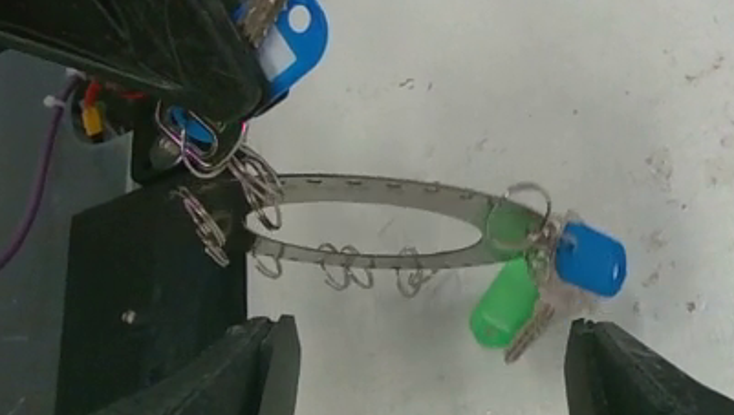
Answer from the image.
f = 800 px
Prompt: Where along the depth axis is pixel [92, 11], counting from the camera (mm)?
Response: 197 millimeters

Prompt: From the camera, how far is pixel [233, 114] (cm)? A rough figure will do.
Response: 19 centimeters

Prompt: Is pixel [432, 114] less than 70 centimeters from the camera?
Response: yep

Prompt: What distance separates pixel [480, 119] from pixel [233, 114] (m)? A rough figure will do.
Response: 0.24 meters

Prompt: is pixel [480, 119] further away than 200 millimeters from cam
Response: yep

